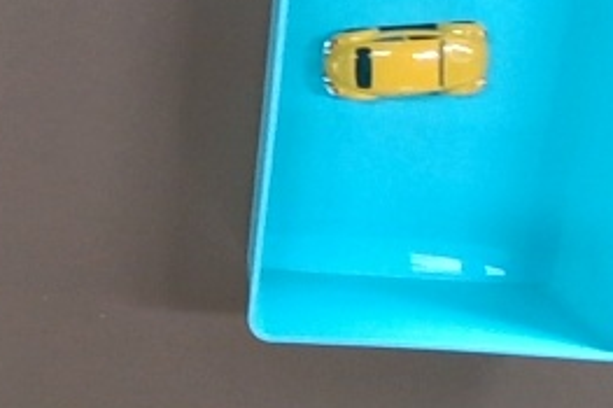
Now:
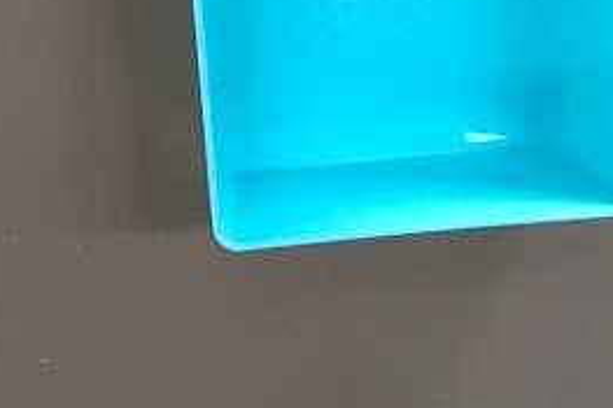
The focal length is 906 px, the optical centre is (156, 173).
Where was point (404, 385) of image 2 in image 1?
out of view
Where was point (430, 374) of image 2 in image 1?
out of view
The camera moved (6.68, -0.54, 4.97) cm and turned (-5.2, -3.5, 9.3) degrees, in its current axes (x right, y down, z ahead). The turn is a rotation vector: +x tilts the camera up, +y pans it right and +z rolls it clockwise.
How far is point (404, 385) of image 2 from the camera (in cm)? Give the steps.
Same point in image 1: out of view, so can't triangulate
Depth ≈ 64.2 cm
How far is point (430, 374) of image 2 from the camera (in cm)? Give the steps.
Same point in image 1: out of view, so can't triangulate
Depth ≈ 63.9 cm
